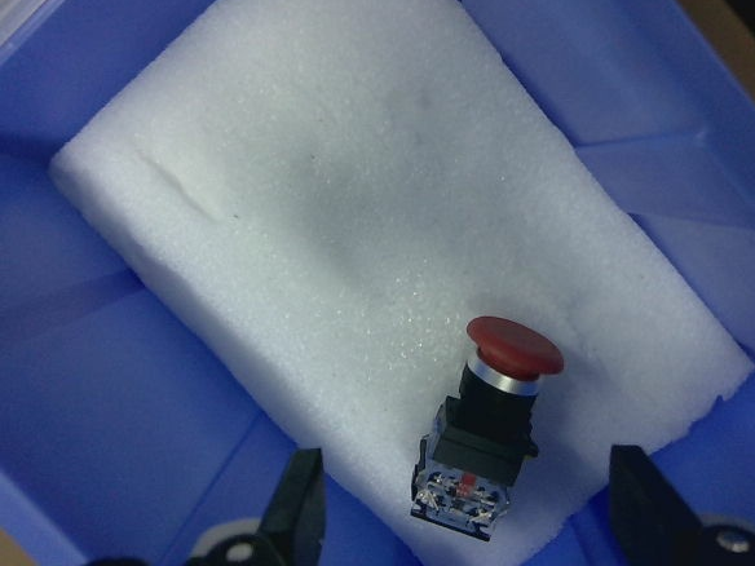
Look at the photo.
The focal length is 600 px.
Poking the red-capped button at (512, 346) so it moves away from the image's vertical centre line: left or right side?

Left

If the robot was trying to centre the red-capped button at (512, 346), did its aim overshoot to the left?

Yes

